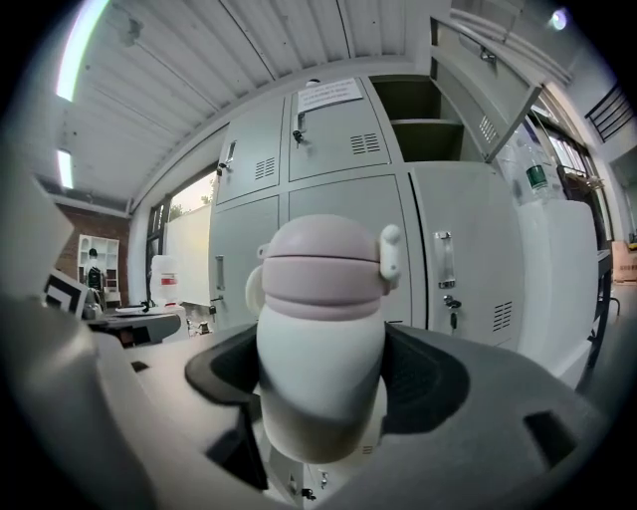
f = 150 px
Prompt: Along the viewing direction, how far away is the spot at 414,132? Give it in metres. Reply in plain English.
Response: Depth: 0.37 m.

Prompt: Which object lies further away from the lens, the pale pink lid or the spot at 402,177? Reply in plain English. It may not be in the frame, in which case answer "absent".
Response: The spot at 402,177 is the more distant one.

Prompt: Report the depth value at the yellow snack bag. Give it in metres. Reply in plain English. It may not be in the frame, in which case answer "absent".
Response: absent

